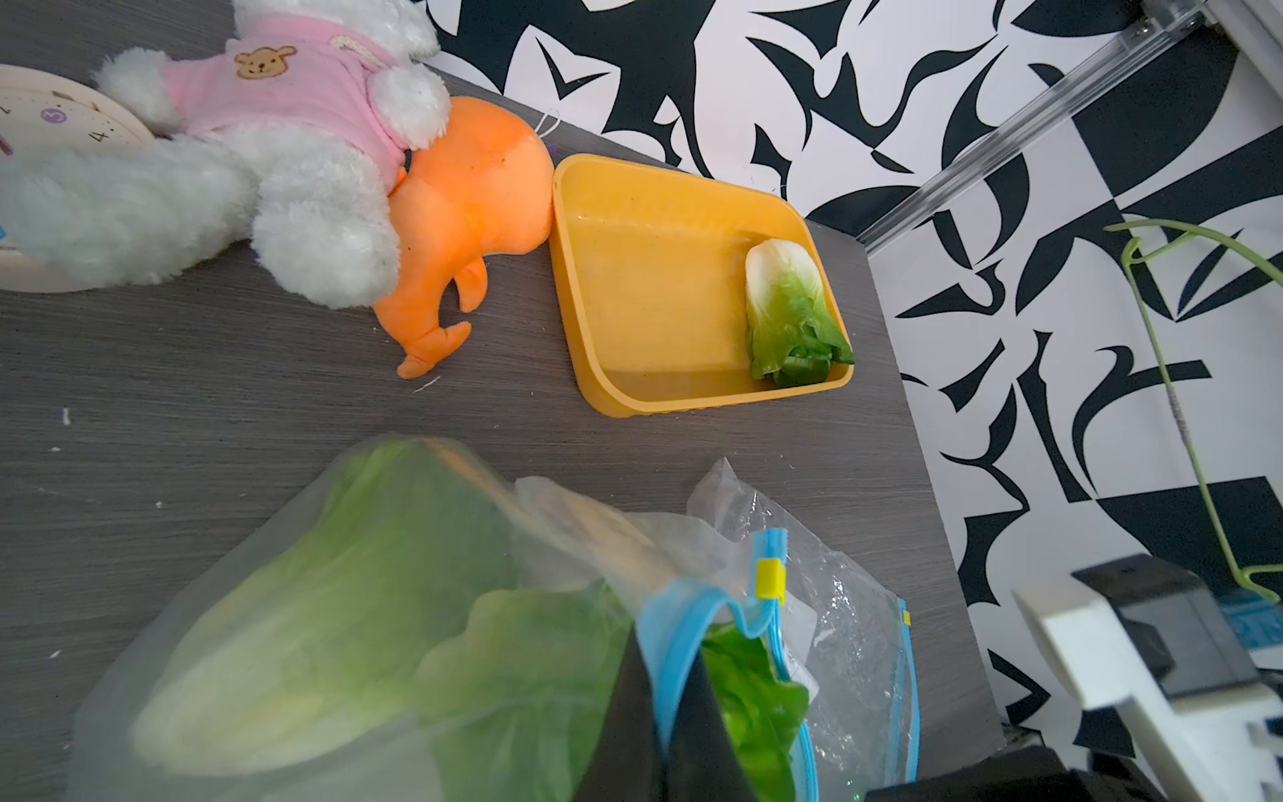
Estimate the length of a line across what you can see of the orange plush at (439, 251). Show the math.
True span: about 19.0 cm
Endpoints: (384, 328), (530, 127)
Span in the image = sqrt((530 - 384)^2 + (328 - 127)^2) = 248 px
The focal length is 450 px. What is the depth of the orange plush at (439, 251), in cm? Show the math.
Depth = focal length * true span / span in the image = 450 * 19.0 / 248 = 34.5 cm
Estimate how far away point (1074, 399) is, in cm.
57.2
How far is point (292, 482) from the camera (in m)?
0.296
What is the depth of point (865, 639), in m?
0.482
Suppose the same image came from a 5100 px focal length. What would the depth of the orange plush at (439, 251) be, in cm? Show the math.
Depth = focal length * true span / span in the image = 5100 * 19.0 / 248 = 390.7 cm
